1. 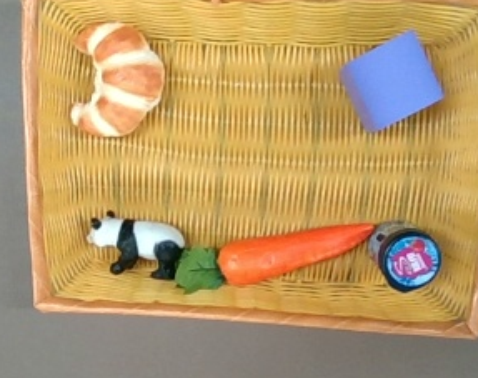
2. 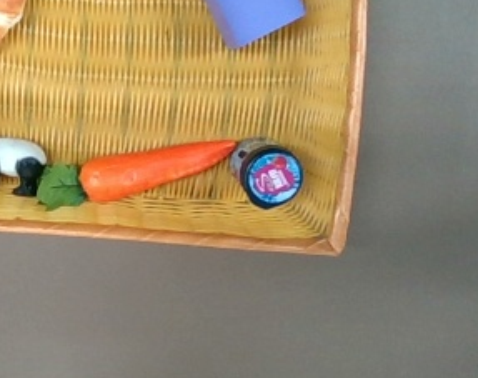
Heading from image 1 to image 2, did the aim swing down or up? down
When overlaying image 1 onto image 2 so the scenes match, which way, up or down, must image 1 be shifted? up
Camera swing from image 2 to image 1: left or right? left
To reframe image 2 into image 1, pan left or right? left
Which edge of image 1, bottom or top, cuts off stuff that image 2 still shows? bottom
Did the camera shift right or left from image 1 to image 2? right
